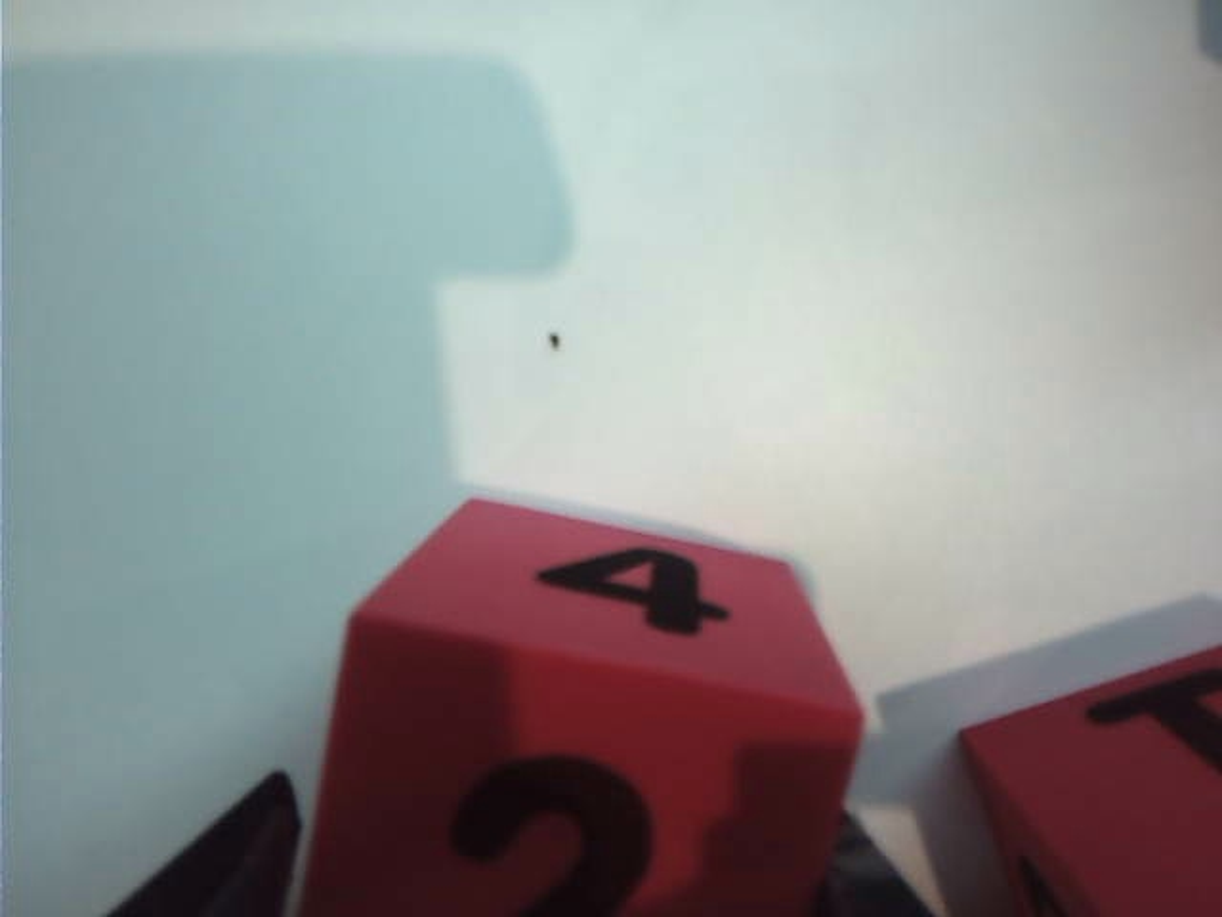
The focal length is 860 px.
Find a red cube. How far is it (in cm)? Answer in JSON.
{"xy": [592, 717], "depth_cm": 8.3}
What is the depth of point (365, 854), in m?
0.086
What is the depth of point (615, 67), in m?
0.121
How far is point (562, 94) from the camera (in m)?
0.122
